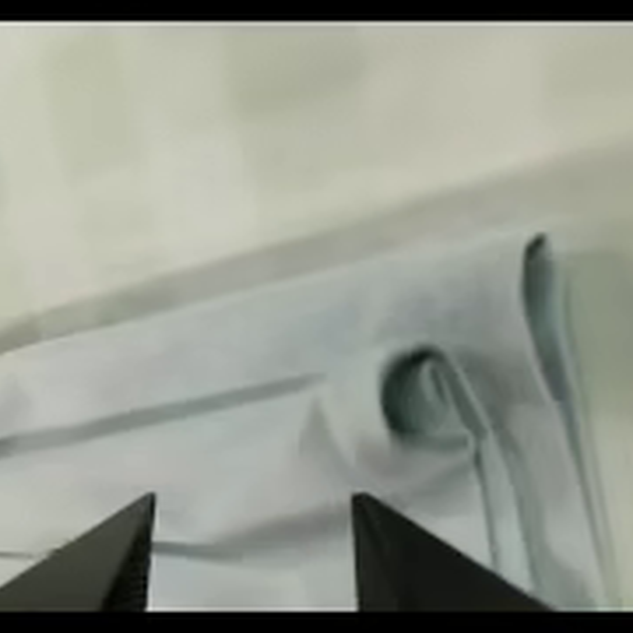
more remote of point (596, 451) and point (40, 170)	Point (40, 170).
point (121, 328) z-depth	27 cm.
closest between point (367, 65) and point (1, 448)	Point (367, 65).
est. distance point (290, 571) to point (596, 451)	11 cm.
